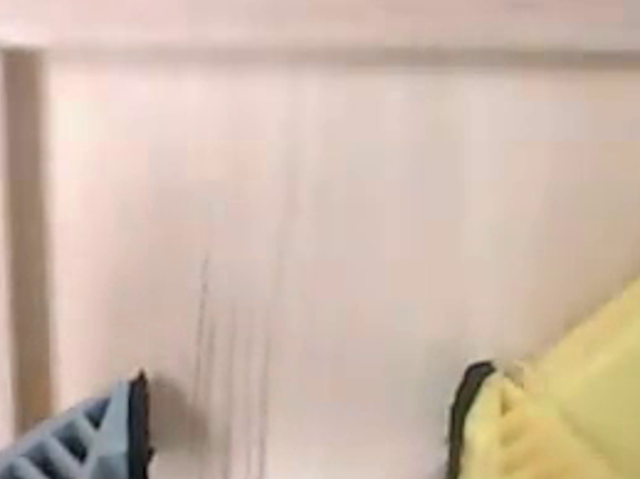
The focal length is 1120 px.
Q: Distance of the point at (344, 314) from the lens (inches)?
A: The camera sees the point at (344, 314) at a depth of 5 inches.
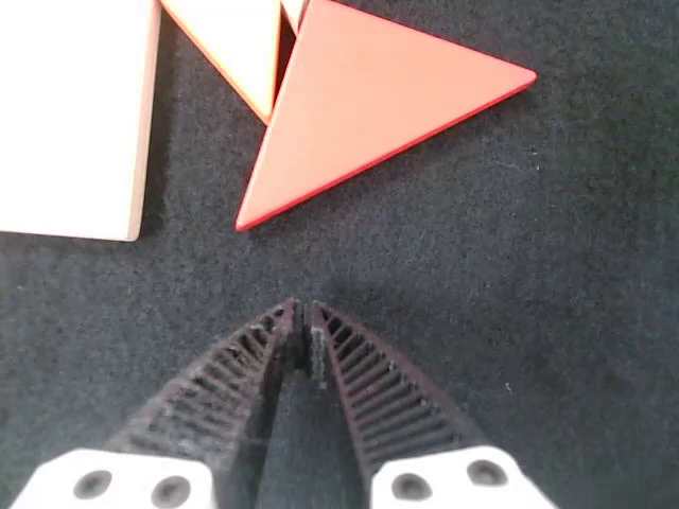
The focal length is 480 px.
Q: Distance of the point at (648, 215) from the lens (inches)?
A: The camera sees the point at (648, 215) at a depth of 6 inches.
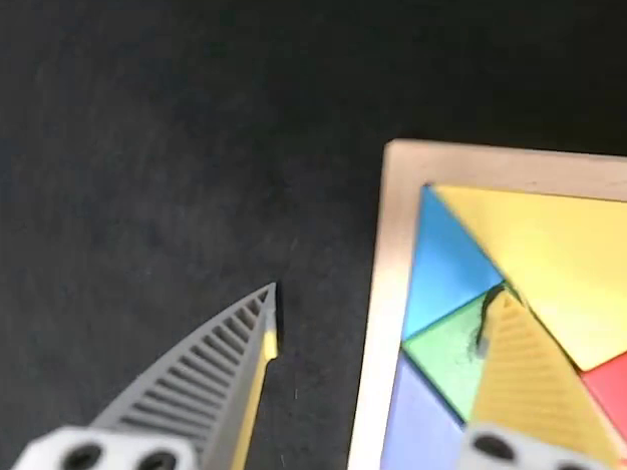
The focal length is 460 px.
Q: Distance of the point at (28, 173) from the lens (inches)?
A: The camera sees the point at (28, 173) at a depth of 6 inches.
